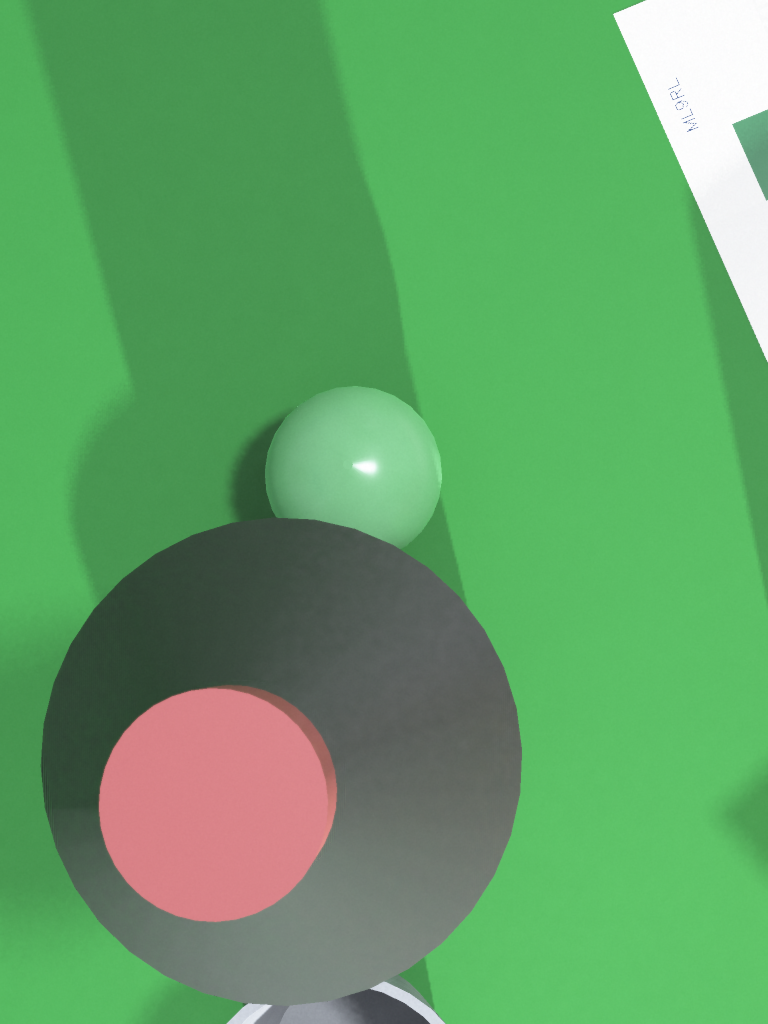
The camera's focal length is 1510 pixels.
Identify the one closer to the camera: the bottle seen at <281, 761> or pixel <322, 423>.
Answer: the bottle seen at <281, 761>
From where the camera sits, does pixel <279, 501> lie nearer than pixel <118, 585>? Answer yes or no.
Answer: no
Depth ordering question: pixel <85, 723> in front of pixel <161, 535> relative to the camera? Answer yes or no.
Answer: yes
